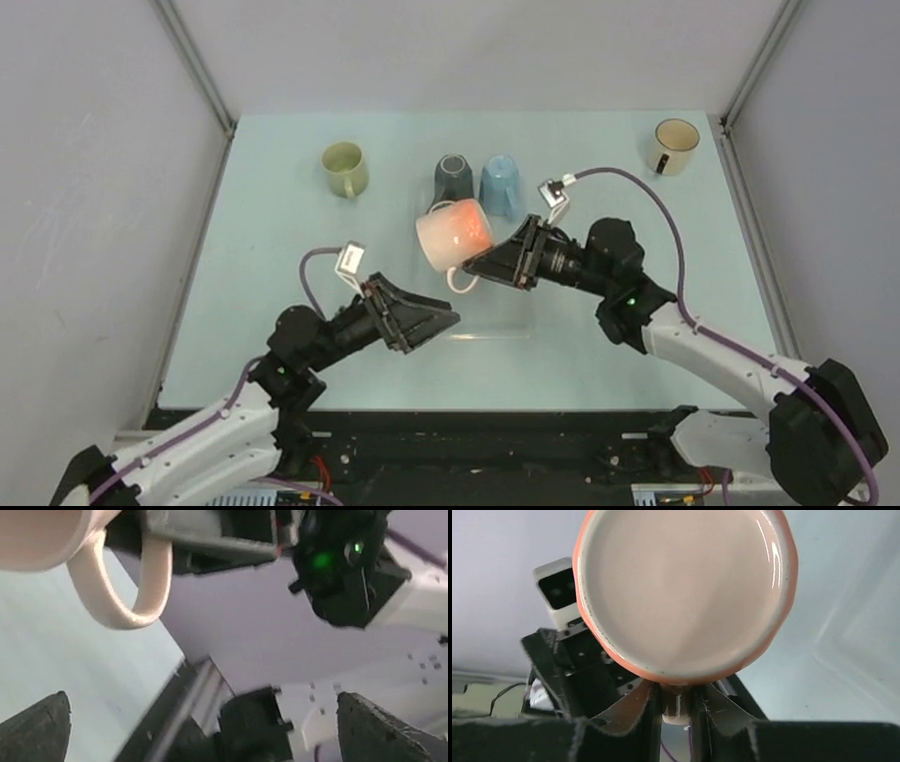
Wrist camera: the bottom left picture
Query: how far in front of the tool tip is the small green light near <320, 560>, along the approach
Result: 7.2 inches in the pointing direction.
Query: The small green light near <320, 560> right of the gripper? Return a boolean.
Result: True
